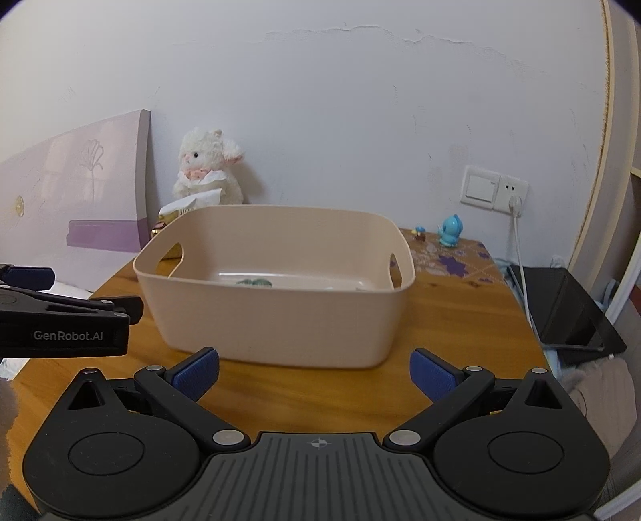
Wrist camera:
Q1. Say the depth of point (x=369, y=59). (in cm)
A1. around 49 cm

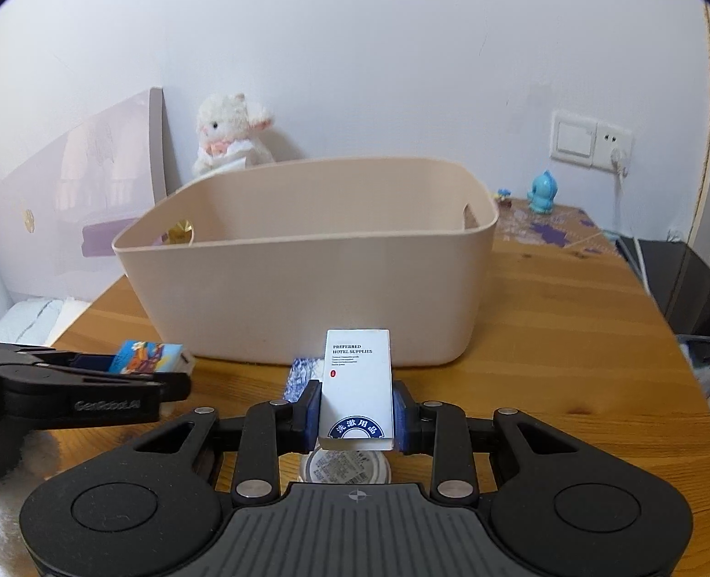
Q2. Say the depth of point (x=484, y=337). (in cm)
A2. around 28 cm

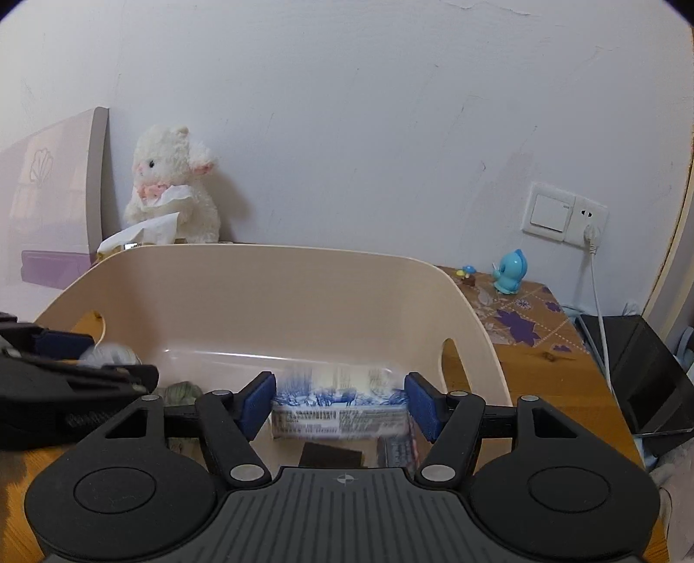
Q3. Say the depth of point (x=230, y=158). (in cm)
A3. around 47 cm

